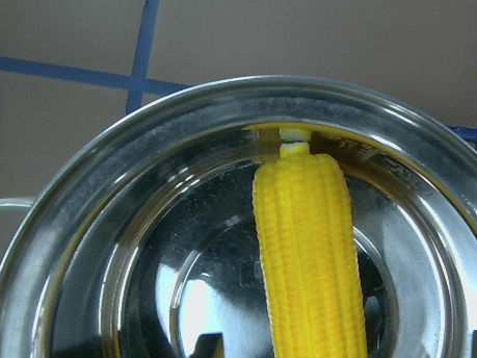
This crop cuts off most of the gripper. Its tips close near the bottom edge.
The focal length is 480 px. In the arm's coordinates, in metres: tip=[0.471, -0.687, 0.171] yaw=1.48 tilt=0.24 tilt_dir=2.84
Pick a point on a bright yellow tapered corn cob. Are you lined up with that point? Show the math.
Bright yellow tapered corn cob: pixel (301, 195)
Where the gripper would land: (329, 316)
Gap right in the image ≈ -0.012 m
Gap up in the image ≈ 0.057 m
Image right, in the arm's axes = (cos(yaw), sin(yaw)) = (cos(1.48), sin(1.48)) = (0.091, 0.996)
Image up, in the arm's axes = (-sin(yaw), cos(yaw)) = (-0.996, 0.091)
Move = gap right · image right + gap up · image up = -0.012 · (0.091, 0.996) + 0.057 · (-0.996, 0.091) = (-0.058, -0.007) m
New position = tip + move = (0.471, -0.687) + (-0.058, -0.007) = (0.413, -0.694) m
Length of the move = √((-0.058)² + (-0.007)²) = 0.058 m
Lined up (within 0.02 m)? 0.058 ≥ 0.02, so no
